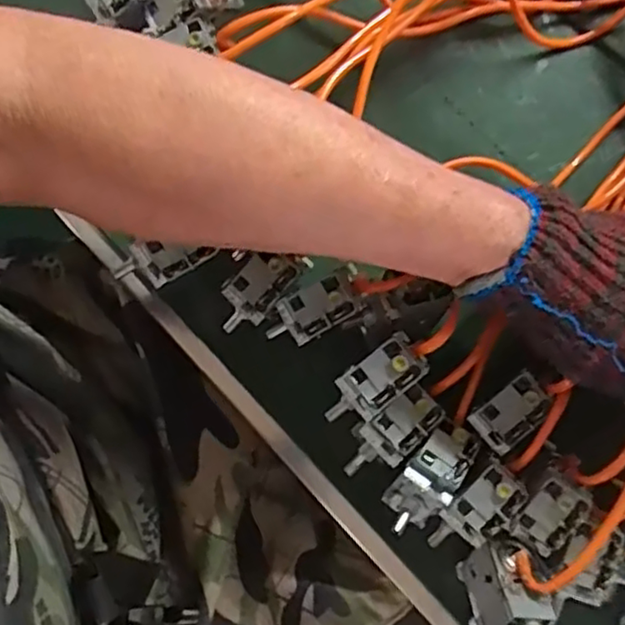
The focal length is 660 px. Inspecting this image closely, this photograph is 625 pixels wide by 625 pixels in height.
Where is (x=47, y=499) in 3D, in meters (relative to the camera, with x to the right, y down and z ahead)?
(-0.135, 0.095, 0.339)

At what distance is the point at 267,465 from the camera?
0.436 meters

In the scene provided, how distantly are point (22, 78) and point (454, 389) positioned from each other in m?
0.233

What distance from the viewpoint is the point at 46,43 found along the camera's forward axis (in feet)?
0.783

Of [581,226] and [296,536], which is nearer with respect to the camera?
[581,226]

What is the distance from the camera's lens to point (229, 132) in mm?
250

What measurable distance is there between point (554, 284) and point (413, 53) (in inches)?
7.98

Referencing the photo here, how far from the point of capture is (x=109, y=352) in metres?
0.432

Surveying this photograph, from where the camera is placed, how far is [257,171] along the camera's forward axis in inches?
10.07

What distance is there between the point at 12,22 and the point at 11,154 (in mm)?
47

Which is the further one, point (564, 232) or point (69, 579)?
point (69, 579)

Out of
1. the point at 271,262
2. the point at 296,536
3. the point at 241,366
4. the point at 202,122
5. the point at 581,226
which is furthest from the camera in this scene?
the point at 296,536

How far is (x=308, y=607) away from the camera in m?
0.419

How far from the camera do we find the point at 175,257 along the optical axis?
32.2 cm

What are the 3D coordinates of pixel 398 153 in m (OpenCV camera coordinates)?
(0.036, -0.065, 0.274)

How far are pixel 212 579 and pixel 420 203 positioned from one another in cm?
24.6

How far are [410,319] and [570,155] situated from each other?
0.506 feet

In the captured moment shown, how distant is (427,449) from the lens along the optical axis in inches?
12.38

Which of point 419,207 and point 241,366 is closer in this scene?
point 419,207

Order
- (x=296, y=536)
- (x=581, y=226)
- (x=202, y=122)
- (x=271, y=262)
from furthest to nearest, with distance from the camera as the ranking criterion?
(x=296, y=536) > (x=271, y=262) > (x=581, y=226) > (x=202, y=122)

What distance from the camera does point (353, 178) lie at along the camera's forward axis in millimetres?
263

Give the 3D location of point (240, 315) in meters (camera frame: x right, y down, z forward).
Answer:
(-0.039, 0.002, 0.356)

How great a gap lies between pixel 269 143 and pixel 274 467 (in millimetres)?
252
